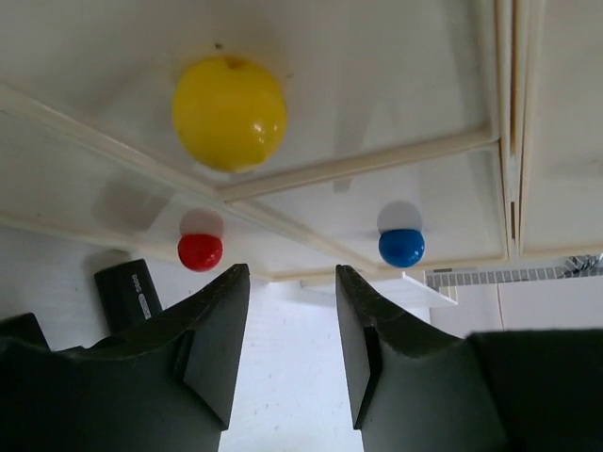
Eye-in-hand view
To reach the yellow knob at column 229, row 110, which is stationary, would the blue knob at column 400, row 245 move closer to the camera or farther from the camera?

closer

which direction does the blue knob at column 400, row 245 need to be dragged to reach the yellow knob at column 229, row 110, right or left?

left

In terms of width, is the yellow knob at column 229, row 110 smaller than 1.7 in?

yes

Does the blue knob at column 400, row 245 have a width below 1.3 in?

yes

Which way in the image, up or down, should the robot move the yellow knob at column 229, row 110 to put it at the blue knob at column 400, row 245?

down

